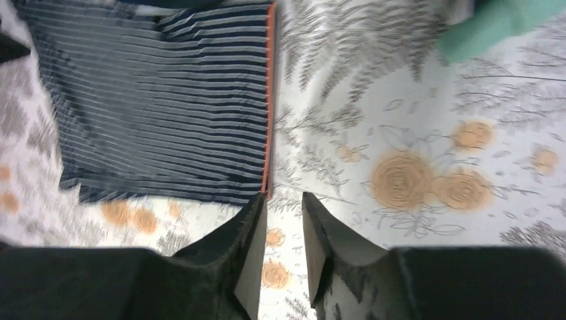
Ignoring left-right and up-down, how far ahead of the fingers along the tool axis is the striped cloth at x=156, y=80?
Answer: 5.6 in in the pointing direction.
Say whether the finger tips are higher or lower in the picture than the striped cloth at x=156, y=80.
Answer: The finger tips are lower in the picture.
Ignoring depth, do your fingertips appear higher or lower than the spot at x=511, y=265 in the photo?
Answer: In the photo, the fingertips appear higher than the spot at x=511, y=265.
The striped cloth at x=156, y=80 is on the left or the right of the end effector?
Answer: It's left for the striped cloth at x=156, y=80.
